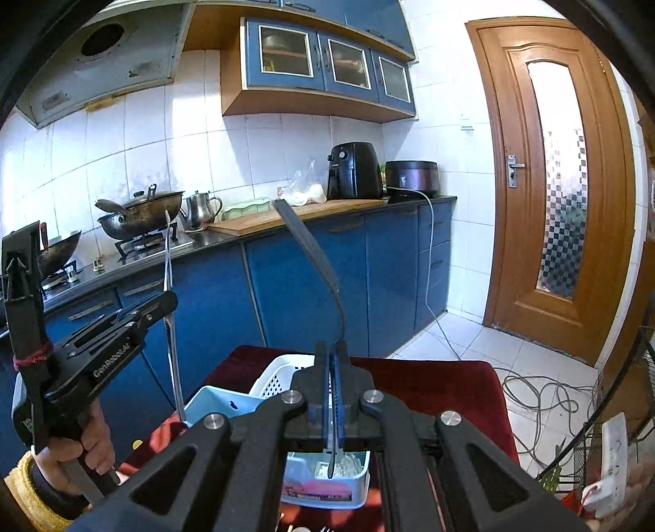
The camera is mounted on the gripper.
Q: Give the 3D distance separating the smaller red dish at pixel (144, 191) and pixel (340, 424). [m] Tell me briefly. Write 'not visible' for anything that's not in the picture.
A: not visible
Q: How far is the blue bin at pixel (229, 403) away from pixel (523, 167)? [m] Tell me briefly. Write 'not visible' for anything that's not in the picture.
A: I'd say 1.495 meters.
